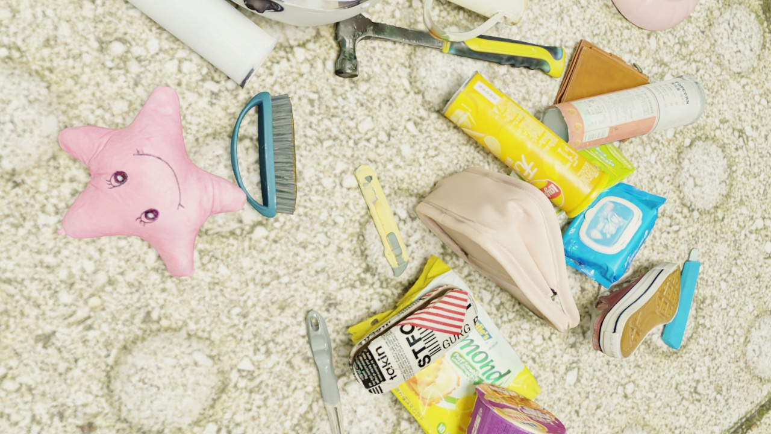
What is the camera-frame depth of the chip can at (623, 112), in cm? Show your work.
Opposite edges: (551, 130), (705, 96)
Real size across the view ≈ 21.5 cm
Size in pixels = √((705 - 551)² + (130 - 96)²) = 158 px
Focal length ≈ 550 px
Depth = focal length × real size / size in pixels = 550 × 21.5 / 158 = 74.8 cm
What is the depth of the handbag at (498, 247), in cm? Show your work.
Opposite edges: (421, 200), (579, 321)
Real size across the view ≈ 24.5 cm
Size in pixels = √((579 - 421)² + (321 - 200)²) = 199 px
Depth = focal length × real size / size in pixels = 550 × 24.5 / 199 = 67.7 cm
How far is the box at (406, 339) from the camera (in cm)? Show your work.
Opposite edges: (356, 379), (470, 297)
Real size across the view ≈ 15.9 cm
Size in pixels = √((470 - 356)² + (379 - 297)²) = 140 px
Depth = focal length × real size / size in pixels = 550 × 15.9 / 140 = 62.5 cm
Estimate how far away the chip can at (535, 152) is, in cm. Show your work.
Opposite edges: (457, 90), (592, 199)
Real size across the view ≈ 22.0 cm
Size in pixels = √((592 - 457)² + (199 - 90)²) = 174 px
Depth = focal length × real size / size in pixels = 550 × 22.0 / 174 = 69.5 cm
